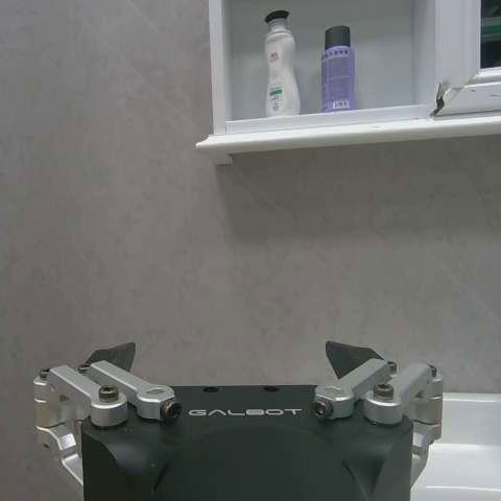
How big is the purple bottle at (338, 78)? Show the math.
Physical size ≈ 11.5 cm
Edges: (338, 26), (338, 110)
Size in the image = 110 − 26 = 84 px
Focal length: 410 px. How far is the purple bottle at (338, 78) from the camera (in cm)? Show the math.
Distance from the camera = focal length × physical size / size in the image = 410 × 11.5 / 84 = 56.1 cm
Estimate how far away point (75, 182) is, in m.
0.726
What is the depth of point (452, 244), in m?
0.604
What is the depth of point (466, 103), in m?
0.486
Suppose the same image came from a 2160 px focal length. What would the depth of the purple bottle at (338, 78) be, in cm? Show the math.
Distance from the camera = focal length × physical size / size in the image = 2160 × 11.5 / 84 = 295.7 cm
